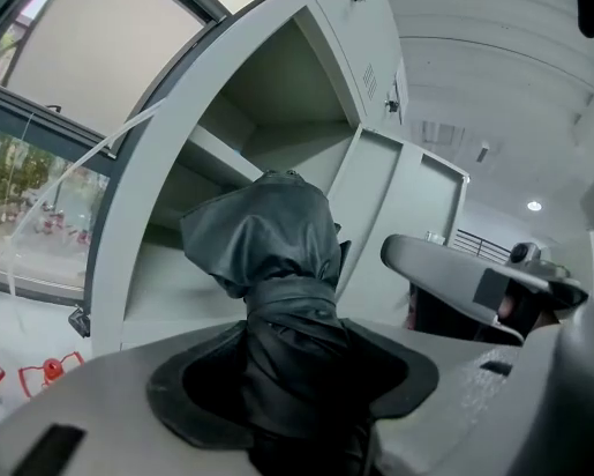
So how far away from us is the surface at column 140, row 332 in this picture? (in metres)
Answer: 0.133 metres.
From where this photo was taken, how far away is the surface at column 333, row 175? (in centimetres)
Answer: 34.6 centimetres.
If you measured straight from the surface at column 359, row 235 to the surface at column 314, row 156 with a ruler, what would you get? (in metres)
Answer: 0.217 metres.
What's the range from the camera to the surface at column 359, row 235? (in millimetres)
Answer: 313 millimetres.
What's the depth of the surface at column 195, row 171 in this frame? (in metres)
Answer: 0.469 metres.
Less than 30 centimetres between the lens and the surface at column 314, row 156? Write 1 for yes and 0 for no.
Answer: 0
